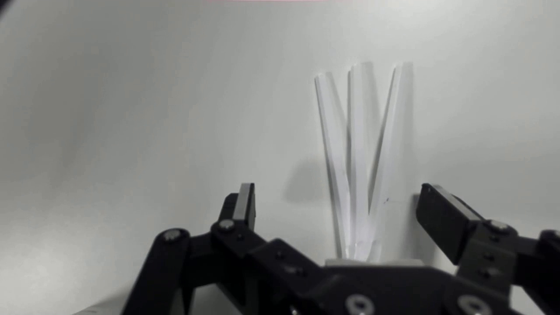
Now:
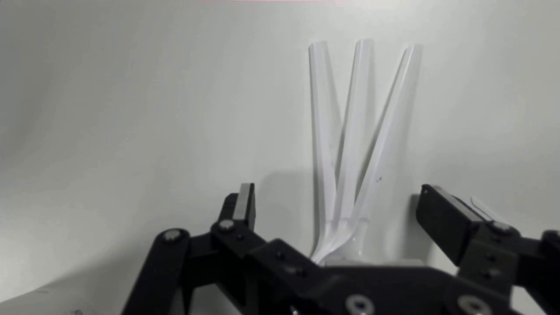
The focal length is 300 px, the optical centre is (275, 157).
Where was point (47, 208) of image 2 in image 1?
[92, 236]
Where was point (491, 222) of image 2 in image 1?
on the gripper
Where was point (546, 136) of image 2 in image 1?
out of view
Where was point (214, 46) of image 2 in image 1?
[226, 83]
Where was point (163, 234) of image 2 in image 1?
on the gripper
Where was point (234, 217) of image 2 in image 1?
on the gripper
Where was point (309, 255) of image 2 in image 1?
hidden
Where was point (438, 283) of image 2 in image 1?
on the gripper
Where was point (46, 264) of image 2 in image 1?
[94, 285]
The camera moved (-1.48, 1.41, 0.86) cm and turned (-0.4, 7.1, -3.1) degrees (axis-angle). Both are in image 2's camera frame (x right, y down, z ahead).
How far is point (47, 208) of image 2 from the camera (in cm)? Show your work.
In image 1: (92, 236)
Lens distortion: small
With the camera's turn undone = (92, 236) rotated by (0.4, -7.1, 3.1) degrees = (32, 229)
Disparity in y = 229 − 208 = 21 px
Pixels from centre = 229 − 157 = 72 px
Depth = (focal length × move down − pixels from centre × move ahead) / disparity = (300 × 1.41 − 72 × 0.86) / 21 = (423 − 61.92) / 21 = 361.08 / 21 = 17.2 cm
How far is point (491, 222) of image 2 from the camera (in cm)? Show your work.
In image 1: it moves with the camera, so can't triangulate
Estimated depth ≈ 11.2 cm
